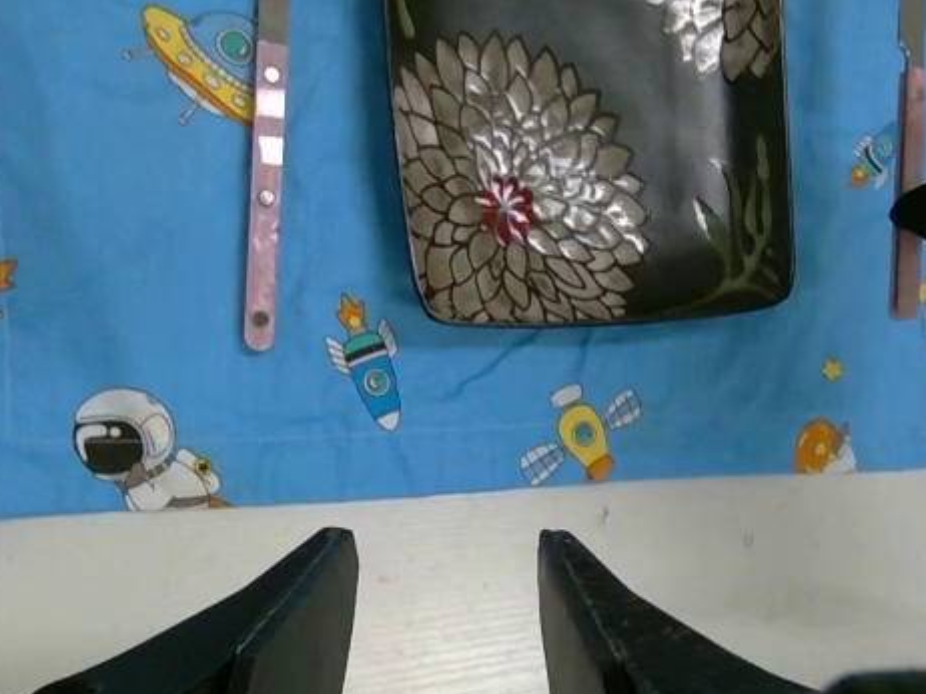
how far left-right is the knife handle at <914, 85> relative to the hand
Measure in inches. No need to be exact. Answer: right: 8 inches
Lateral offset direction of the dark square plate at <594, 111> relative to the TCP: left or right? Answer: right
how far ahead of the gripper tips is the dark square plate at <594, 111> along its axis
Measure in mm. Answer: roughly 256 millimeters
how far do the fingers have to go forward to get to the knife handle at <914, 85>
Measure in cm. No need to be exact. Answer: roughly 27 centimeters
